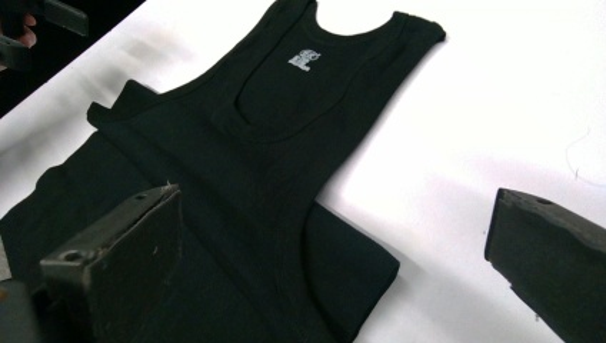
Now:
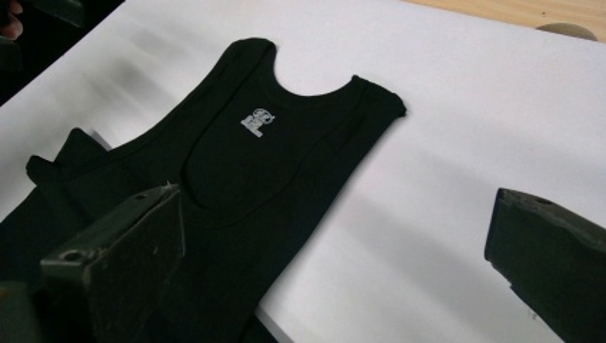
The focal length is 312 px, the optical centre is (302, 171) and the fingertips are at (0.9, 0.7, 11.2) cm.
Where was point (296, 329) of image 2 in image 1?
[354, 213]
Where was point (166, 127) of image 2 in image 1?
[217, 72]
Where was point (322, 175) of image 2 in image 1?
[369, 92]
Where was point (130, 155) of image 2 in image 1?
[185, 95]
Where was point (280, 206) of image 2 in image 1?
[332, 119]
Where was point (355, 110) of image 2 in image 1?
[396, 41]
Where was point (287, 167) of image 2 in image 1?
[336, 89]
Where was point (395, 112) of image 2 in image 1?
[434, 38]
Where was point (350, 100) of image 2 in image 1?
[392, 33]
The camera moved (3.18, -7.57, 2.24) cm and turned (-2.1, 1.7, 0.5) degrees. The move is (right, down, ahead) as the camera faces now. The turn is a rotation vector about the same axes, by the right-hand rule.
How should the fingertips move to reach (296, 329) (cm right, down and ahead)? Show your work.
In image 1: (354, 213)
Lens distortion: small
Corrected for the turn = (354, 213) rotated by (2.1, -1.7, -0.5) degrees = (345, 201)
Shift in y = 201 - 329 = -128 px
Pixels from centre = 201 - 171 = 30 px
Depth = (focal length * move down - pixels from centre * move ahead) / shift = (312 * (-7.57) - 30 * 2.24) / (-128) = (-2361.84 - 67.2) / (-128) = -2429.04 / (-128) = 19.0 cm
Right of the camera = (x - centre x) * depth / focal length = (296 - 302) * 19.0 / 312 = -0.4 cm
Down from the camera = (y - centre y) * depth / focal length = (329 - 171) * 19.0 / 312 = 9.6 cm
From the fingertips = (right, down, depth) - fingertips = (-0.4, 9.6, 19.0) - (0.9, 0.7, 11.2) = (-1.3, 8.9, 7.8) cm
If I closed now, would that point be between the fingertips? no
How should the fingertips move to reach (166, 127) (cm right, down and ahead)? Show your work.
In image 1: (217, 72)
Lens distortion: small
Corrected for the turn = (217, 72) rotated by (2.1, -1.7, -0.5) degrees = (205, 59)
Shift in y = 59 - 127 = -68 px
Pixels from centre = 59 - 171 = -112 px
Depth = (focal length * move down - pixels from centre * move ahead) / shift = (312 * (-7.57) - (-112) * 2.24) / (-68) = (-2361.84 - (-250.88)) / (-68) = -2110.96 / (-68) = 31.0 cm
Right of the camera = (x - centre x) * depth / focal length = (166 - 302) * 31.0 / 312 = -13.5 cm
Down from the camera = (y - centre y) * depth / focal length = (127 - 171) * 31.0 / 312 = -4.4 cm
From the fingertips = (right, down, depth) - fingertips = (-13.5, -4.4, 31.0) - (0.9, 0.7, 11.2) = (-14.4, -5.1, 19.8) cm
If I closed now, would that point be between the fingertips? no
